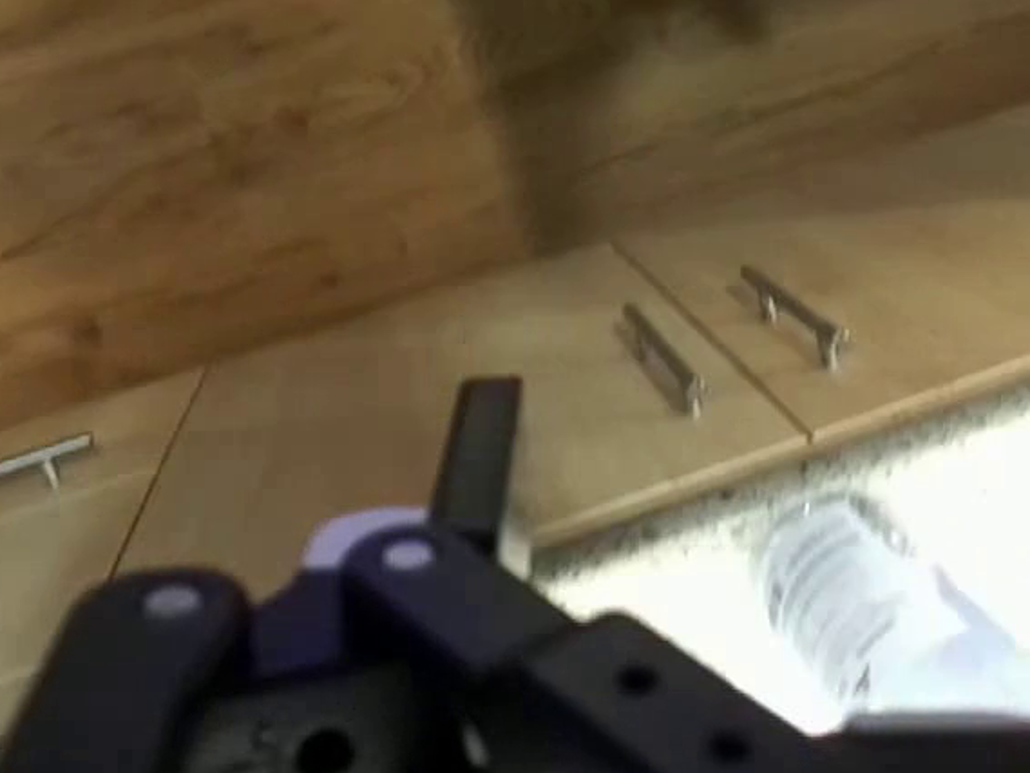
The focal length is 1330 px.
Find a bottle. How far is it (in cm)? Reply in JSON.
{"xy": [907, 650], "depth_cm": 46.4}
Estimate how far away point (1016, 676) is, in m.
0.436
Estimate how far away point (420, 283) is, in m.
1.421
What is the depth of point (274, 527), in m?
0.782
